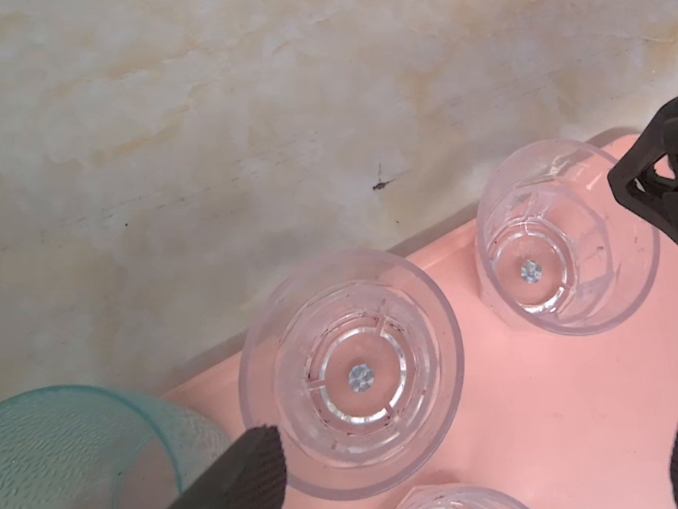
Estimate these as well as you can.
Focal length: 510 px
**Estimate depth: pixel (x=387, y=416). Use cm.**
28.8 cm.

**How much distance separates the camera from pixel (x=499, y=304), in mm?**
283 mm.

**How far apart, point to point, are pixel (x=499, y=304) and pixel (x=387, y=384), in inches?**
2.8 in.

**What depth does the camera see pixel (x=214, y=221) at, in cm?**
32.5 cm.

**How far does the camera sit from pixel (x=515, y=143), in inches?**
12.5 in.

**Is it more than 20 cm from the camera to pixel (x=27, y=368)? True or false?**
True.

